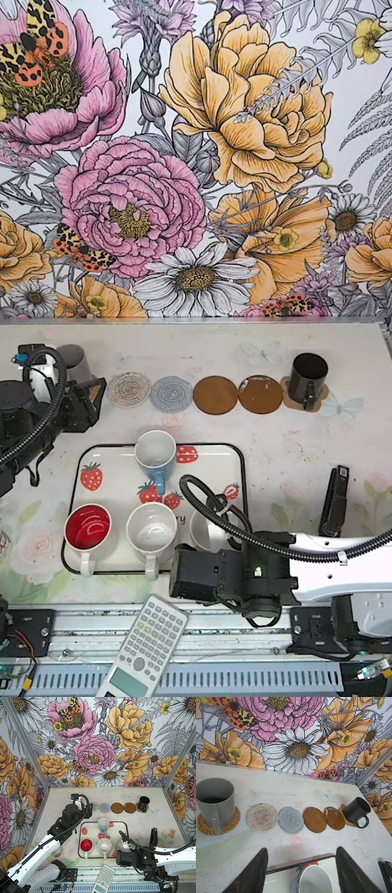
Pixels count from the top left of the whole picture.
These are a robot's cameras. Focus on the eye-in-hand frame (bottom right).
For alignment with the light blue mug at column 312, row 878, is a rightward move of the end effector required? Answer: yes
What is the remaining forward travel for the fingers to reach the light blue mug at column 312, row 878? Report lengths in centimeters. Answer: ~10.2 cm
